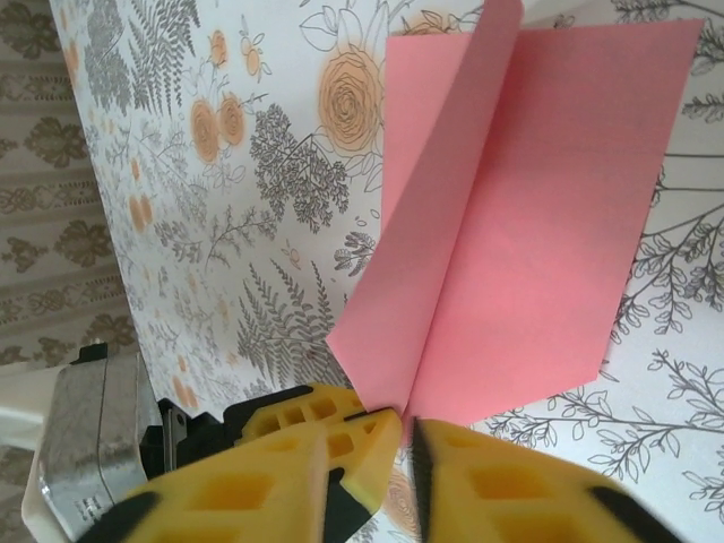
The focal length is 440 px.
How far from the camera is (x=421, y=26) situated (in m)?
0.147

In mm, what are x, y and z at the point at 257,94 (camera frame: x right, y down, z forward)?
(-57, -93, 232)

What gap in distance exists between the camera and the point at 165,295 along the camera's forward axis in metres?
0.449

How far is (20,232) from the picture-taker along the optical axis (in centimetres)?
58.7

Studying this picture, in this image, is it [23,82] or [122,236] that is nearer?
[122,236]

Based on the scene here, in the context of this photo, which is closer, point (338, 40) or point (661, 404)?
point (661, 404)

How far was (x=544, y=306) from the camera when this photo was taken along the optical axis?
13.9cm

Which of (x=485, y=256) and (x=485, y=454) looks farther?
(x=485, y=256)

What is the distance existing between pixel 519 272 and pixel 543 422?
0.175 ft

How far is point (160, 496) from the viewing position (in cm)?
6.2

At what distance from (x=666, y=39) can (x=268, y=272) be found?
0.724 ft

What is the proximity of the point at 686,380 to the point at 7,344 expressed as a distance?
739 mm

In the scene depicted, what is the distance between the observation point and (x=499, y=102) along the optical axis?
133mm

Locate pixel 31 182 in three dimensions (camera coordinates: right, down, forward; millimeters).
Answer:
(-452, -120, 590)

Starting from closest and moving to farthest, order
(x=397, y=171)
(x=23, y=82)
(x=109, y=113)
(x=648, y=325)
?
(x=648, y=325) < (x=397, y=171) < (x=109, y=113) < (x=23, y=82)

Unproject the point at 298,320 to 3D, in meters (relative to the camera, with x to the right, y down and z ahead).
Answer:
(-0.039, 0.029, 0.258)

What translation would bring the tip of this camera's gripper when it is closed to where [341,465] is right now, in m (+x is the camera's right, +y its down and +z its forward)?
(-0.010, 0.038, 0.072)

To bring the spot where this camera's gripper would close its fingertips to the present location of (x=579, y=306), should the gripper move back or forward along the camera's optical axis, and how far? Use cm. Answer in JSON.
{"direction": "forward", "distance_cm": 3.7}

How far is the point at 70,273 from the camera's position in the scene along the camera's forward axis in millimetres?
628

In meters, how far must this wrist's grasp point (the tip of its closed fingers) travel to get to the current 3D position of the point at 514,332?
0.077

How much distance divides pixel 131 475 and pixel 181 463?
5.2 cm

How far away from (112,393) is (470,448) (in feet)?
0.360

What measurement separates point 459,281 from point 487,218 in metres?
0.027

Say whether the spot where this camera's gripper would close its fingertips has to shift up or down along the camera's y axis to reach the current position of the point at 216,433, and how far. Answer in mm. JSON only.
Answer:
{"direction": "down", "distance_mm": 31}

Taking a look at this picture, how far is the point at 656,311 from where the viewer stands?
0.115 meters

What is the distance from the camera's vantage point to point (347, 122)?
0.186 meters

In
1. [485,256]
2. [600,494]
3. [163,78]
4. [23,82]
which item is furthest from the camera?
[23,82]
